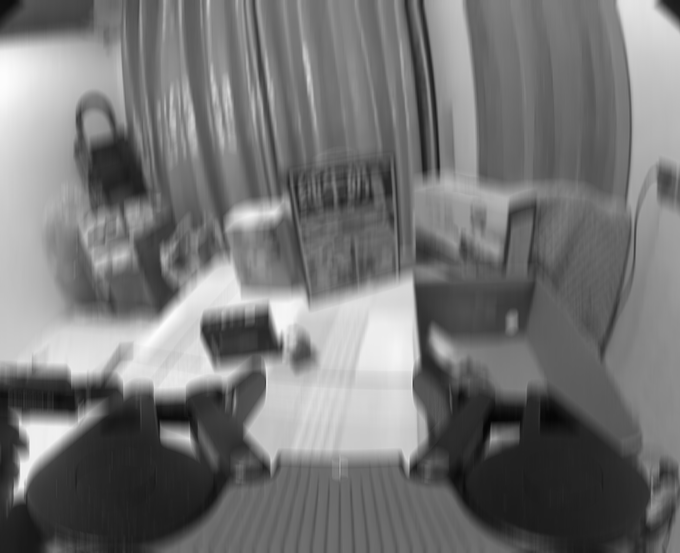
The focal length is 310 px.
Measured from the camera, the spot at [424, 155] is 143 cm away.
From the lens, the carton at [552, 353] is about 39 cm away.
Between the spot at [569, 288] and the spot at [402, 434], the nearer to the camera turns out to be the spot at [402, 434].
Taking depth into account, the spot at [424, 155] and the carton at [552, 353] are 130 cm apart.
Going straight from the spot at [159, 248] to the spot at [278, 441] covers 127 cm.
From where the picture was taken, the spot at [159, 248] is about 132 cm away.
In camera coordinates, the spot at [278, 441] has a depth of 39 cm.
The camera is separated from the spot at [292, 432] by 41 cm.
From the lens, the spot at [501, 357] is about 47 cm away.
